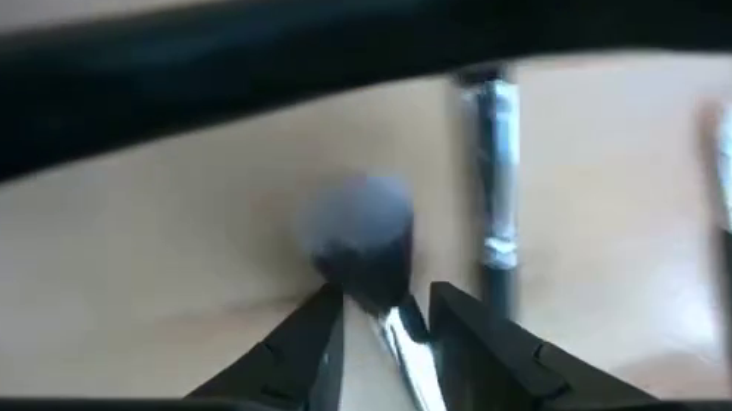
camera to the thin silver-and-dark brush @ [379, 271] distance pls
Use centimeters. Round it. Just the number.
12
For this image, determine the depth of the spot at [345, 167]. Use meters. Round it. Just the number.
0.11
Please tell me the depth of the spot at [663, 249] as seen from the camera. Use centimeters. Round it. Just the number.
14
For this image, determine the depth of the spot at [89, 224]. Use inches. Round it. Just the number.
4
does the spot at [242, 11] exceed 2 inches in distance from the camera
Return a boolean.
true
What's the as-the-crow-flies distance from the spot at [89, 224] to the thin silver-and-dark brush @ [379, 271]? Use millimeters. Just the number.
68
